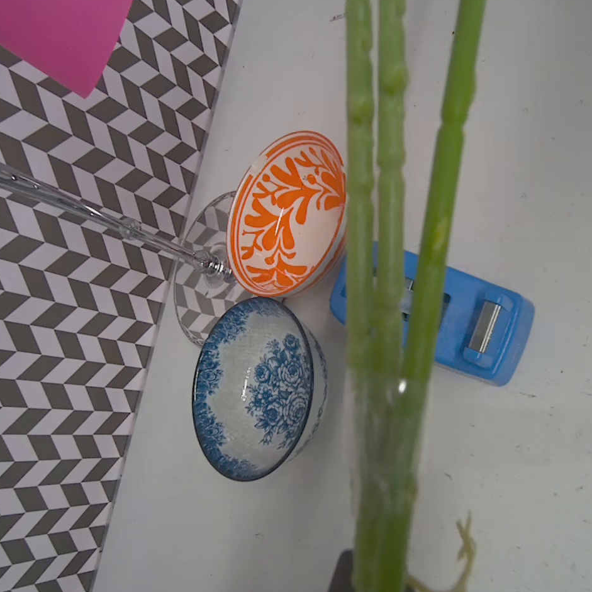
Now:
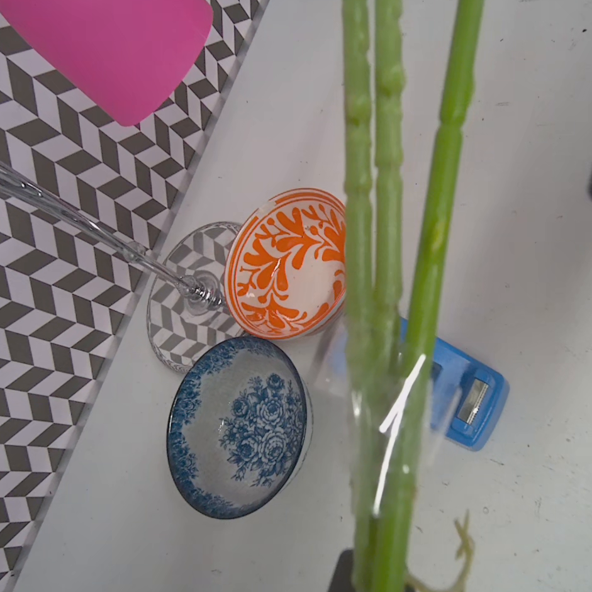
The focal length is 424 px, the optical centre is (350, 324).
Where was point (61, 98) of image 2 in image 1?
[66, 100]
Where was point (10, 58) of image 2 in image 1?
[12, 69]
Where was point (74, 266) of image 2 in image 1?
[107, 262]
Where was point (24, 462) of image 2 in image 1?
[92, 448]
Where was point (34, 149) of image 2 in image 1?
[50, 154]
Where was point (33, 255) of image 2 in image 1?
[67, 256]
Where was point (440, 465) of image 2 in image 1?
[460, 405]
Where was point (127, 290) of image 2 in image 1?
[161, 280]
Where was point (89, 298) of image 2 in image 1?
[126, 291]
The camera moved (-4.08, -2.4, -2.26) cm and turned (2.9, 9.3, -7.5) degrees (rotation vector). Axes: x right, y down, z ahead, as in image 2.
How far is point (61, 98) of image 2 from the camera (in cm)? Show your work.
In image 1: (66, 100)
Lens distortion: small, but non-square pixels can throw off triangulation
Depth by eye ≈ 38.9 cm
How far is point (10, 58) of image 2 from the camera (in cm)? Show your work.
In image 1: (12, 69)
Lens distortion: small, but non-square pixels can throw off triangulation
Depth by eye ≈ 35.4 cm
